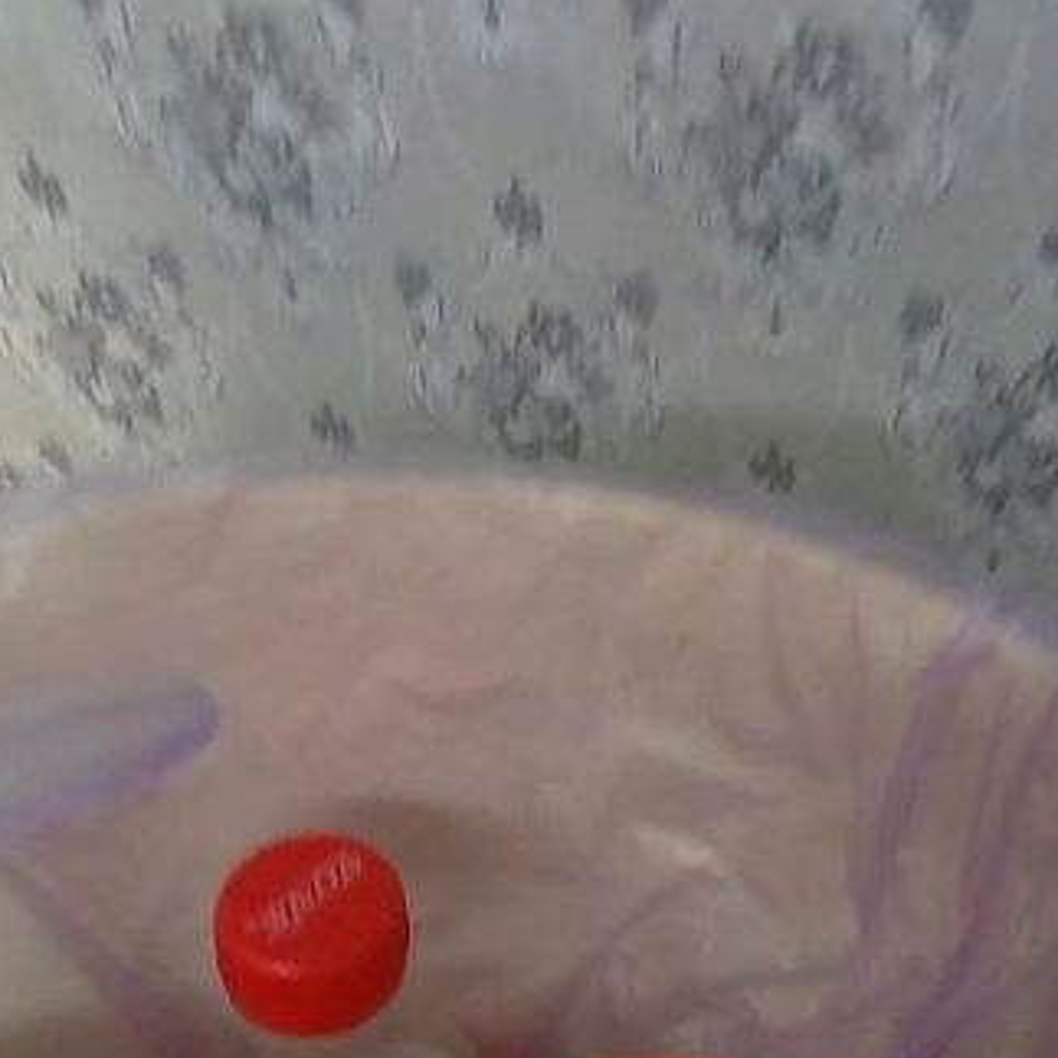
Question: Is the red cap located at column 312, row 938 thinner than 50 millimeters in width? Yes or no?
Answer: yes

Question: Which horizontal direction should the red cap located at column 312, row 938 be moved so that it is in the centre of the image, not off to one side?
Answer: right

